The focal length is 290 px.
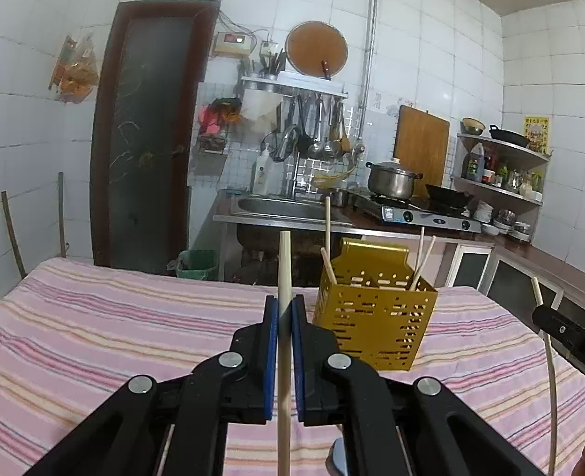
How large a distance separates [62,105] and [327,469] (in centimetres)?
199.4

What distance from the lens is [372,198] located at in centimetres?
143.9

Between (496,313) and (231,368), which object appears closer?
(231,368)

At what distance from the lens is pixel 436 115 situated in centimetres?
170.4

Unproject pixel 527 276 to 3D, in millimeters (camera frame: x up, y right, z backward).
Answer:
(-211, 1255, -1155)

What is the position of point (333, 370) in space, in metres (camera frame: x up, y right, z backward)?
(-0.035, 0.011, -0.070)

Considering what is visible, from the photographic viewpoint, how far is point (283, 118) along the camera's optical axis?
1.479m

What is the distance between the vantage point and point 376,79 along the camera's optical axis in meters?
1.557

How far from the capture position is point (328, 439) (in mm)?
252

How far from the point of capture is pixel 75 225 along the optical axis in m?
1.474

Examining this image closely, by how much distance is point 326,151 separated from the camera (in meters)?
1.554

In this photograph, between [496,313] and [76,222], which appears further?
[76,222]

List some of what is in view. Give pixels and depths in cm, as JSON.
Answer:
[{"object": "striped tablecloth", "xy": [97, 338], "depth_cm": 31.5}, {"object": "dark door", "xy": [148, 132], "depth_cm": 142.7}, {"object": "yellow utensil basket", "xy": [373, 324], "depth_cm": 35.4}]

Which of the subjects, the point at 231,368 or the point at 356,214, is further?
the point at 356,214

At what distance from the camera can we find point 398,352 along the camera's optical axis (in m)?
0.371

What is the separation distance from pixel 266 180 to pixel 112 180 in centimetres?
93.7

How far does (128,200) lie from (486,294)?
221.9 centimetres

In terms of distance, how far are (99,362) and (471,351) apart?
58.1 cm
